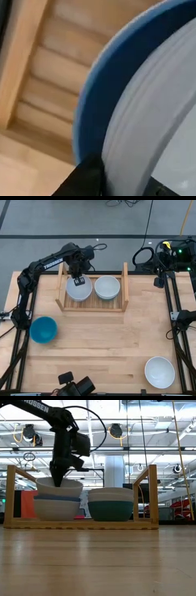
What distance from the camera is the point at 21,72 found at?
0.677 feet

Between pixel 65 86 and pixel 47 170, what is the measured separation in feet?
0.247

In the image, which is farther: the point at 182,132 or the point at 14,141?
the point at 14,141

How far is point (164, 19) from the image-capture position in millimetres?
128

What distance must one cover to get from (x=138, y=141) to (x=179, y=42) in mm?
35

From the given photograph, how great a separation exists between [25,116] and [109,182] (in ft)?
0.535

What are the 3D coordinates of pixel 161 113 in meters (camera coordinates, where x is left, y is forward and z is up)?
(-0.017, 0.070, -0.004)

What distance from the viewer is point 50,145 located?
0.230 m

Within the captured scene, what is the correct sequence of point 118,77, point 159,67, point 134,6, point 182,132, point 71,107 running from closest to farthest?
1. point 159,67
2. point 182,132
3. point 118,77
4. point 134,6
5. point 71,107

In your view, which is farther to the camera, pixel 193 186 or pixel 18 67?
pixel 18 67

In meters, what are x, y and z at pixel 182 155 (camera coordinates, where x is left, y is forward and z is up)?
(-0.041, 0.127, -0.028)

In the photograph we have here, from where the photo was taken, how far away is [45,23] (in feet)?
0.662

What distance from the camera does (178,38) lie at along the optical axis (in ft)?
0.290

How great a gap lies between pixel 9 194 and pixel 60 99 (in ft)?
0.395

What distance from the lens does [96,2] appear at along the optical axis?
0.643 ft

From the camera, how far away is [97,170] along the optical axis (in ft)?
0.277

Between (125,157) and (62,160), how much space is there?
0.499 feet

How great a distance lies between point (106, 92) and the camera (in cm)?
14.9

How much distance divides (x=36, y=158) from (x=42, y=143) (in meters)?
0.014

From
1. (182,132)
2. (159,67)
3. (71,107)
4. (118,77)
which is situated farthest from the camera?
(71,107)

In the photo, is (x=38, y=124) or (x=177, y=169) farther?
(x=38, y=124)

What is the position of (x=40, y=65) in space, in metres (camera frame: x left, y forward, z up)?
(0.047, 0.213, 0.026)

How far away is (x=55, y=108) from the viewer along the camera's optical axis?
228mm
